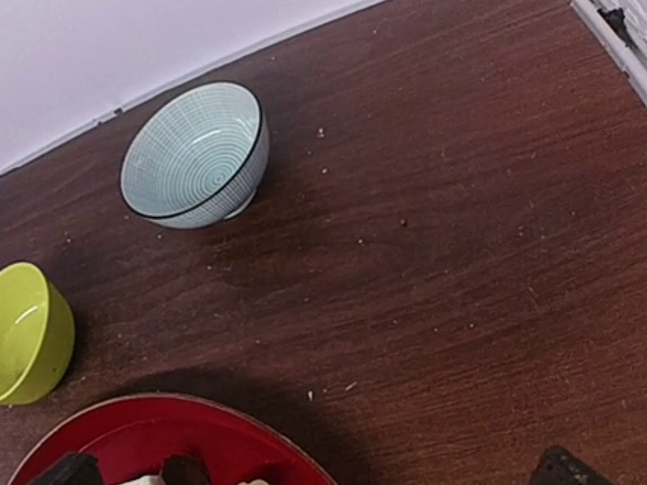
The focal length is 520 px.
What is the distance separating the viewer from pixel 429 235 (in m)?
0.298

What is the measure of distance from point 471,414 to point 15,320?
1.155 ft

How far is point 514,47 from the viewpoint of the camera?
342 millimetres

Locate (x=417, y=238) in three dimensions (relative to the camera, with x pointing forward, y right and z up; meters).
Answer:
(0.300, 0.055, 0.002)

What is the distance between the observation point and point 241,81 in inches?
17.10

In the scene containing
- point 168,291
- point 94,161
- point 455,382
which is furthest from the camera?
point 94,161

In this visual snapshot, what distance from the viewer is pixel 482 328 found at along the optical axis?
260 millimetres

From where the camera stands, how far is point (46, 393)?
1.070ft

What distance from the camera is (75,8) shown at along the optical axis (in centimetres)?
40.8

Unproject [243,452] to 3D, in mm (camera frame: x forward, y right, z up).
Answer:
(268, -44, -117)

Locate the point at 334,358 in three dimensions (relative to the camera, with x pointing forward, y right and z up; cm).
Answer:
(28.3, 0.6, -6.5)

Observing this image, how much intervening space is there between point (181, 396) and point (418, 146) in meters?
0.215

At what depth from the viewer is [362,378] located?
0.890 feet

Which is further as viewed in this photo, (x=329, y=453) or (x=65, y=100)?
(x=65, y=100)

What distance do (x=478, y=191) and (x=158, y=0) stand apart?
33.2 centimetres

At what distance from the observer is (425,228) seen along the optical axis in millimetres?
301

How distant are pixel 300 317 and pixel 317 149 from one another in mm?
126

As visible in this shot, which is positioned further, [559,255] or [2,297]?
[2,297]

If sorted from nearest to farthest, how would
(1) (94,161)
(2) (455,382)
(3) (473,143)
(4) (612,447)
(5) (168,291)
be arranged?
(4) (612,447) → (2) (455,382) → (3) (473,143) → (5) (168,291) → (1) (94,161)

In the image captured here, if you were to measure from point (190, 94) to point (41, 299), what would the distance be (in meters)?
0.197

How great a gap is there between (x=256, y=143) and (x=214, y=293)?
0.341 feet

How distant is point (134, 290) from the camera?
0.363 m

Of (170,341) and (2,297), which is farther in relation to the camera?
(2,297)
